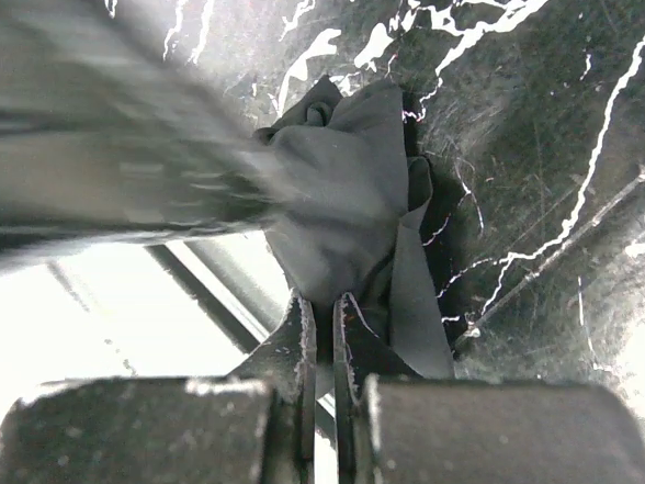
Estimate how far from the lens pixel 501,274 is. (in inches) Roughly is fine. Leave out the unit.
5

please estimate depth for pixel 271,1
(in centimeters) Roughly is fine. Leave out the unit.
15

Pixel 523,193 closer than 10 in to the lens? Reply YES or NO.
YES

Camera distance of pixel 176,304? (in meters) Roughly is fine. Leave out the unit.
0.20

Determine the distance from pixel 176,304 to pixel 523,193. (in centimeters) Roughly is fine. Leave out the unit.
16

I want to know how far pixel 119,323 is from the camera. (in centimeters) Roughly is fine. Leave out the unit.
22

